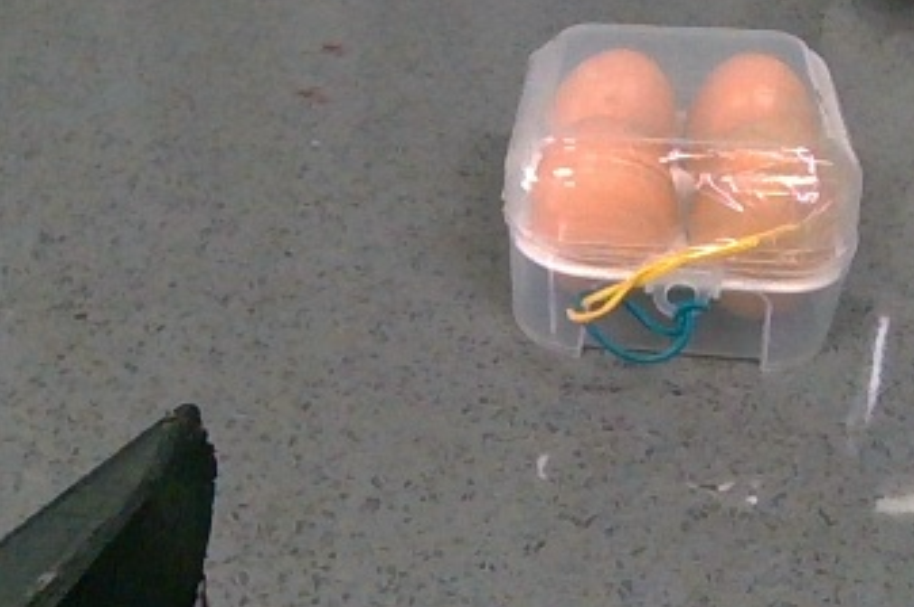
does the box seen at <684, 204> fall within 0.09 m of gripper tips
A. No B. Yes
A.

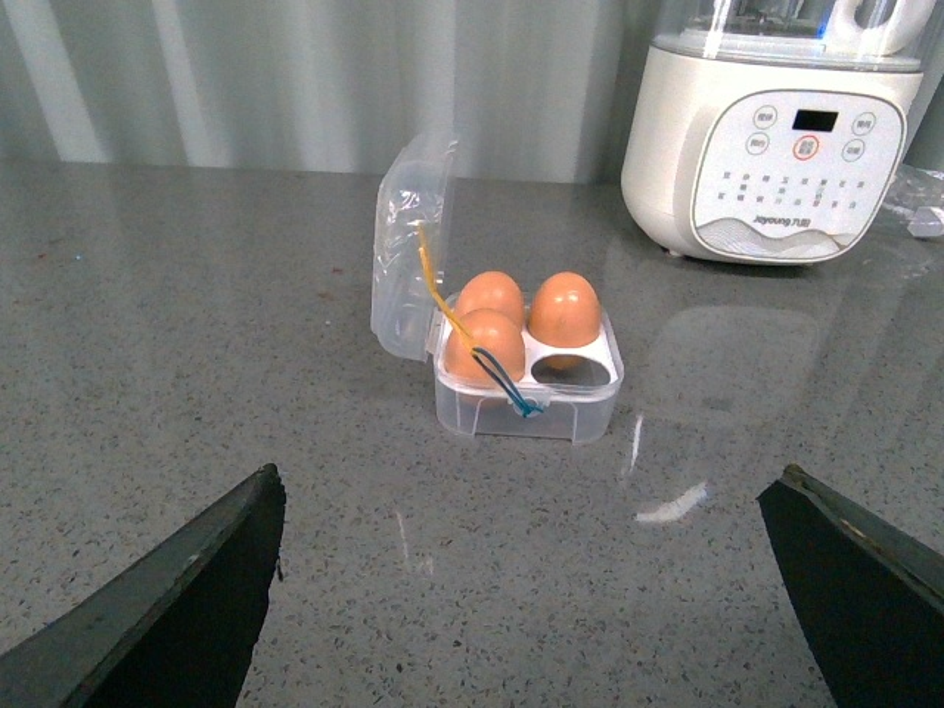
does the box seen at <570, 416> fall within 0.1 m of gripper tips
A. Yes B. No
B.

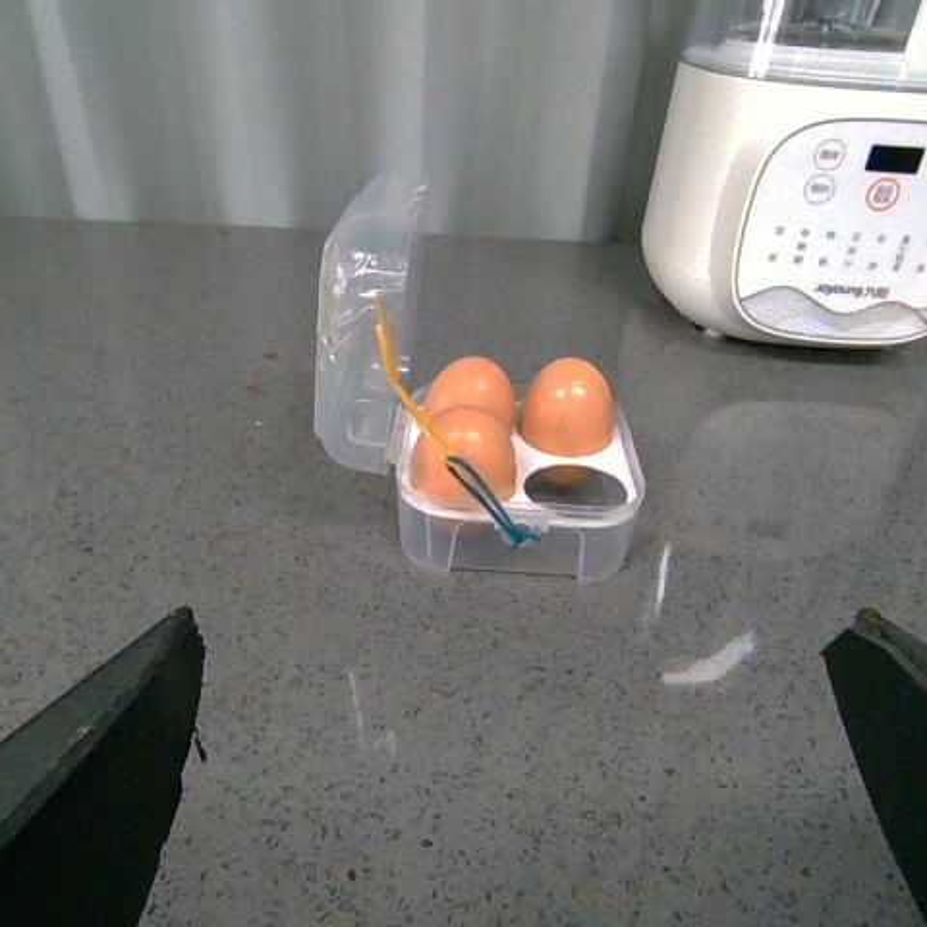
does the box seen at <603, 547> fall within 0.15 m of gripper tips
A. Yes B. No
B.

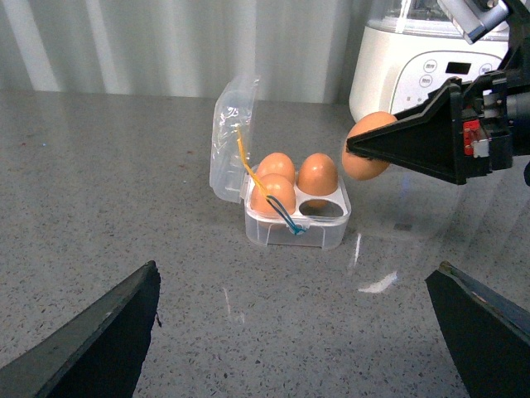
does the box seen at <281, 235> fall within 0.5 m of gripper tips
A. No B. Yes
B.

